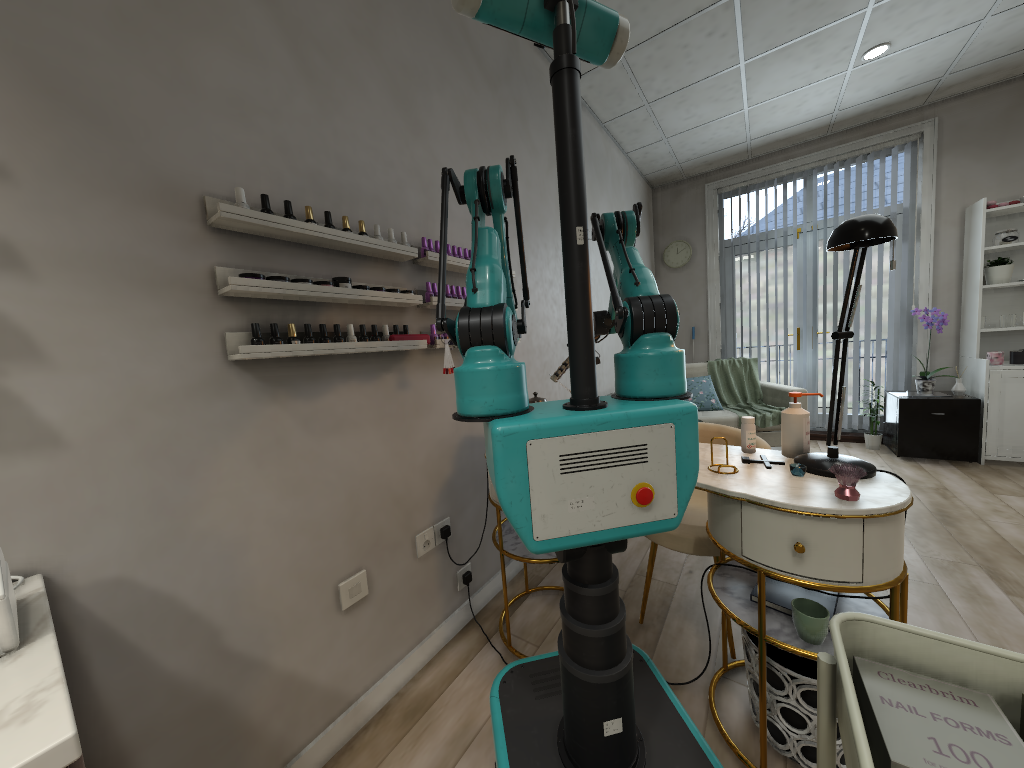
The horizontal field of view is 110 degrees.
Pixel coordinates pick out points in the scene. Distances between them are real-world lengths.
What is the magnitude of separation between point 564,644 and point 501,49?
8.099ft

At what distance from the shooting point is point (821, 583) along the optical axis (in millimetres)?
801

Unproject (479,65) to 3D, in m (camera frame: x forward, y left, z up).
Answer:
(1.660, 0.150, 1.469)

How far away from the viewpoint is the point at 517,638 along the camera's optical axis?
144.0cm

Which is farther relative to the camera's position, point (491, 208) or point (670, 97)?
point (670, 97)

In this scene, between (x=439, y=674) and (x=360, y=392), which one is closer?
(x=360, y=392)

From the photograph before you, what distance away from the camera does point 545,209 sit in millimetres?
2152

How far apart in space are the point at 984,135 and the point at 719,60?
95.45 inches

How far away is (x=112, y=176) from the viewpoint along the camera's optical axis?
720mm

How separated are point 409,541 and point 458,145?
161.9 cm

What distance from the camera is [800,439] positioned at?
41.79 inches

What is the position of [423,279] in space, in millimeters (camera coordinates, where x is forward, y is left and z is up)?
(1376, 339, 400)

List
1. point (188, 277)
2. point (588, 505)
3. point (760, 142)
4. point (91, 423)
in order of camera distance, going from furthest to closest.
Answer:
point (760, 142) > point (188, 277) > point (91, 423) > point (588, 505)

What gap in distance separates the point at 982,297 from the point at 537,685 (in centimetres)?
446.2

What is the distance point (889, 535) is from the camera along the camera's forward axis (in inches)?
30.71

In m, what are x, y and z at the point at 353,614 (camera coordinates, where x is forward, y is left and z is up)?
(1.133, 0.499, -0.726)

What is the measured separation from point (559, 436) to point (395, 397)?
0.806 metres

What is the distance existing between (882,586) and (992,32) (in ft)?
12.263

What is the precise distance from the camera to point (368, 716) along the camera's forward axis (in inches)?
45.54

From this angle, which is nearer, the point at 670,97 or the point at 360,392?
the point at 360,392

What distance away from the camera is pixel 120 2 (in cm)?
73.1

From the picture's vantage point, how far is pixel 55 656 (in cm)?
44.4

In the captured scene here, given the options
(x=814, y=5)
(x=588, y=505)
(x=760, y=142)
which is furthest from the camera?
(x=760, y=142)
